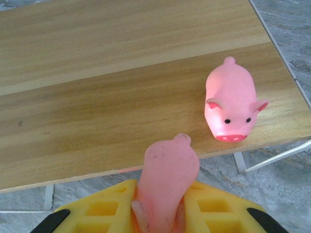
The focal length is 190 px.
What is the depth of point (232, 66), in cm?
11.4
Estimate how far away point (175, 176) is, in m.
0.07
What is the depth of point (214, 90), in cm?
11.2
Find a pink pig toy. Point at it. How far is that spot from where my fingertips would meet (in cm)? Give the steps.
Where the fingertips would meet: at (158, 188), depth ≈ 9.3 cm
Pink pig toy: at (167, 170), depth ≈ 7.6 cm
Ahead = object depth - fingertip depth = 7.6 - 9.3 = -1.7 cm
Right of the fingertips ≈ 0.4 cm
Down from the fingertips ≈ -1.4 cm
Straight-line distance = √(ahead² + right² + down²) = √((-1.7)² + 0.4² + (-1.4)²) = 2.2 cm
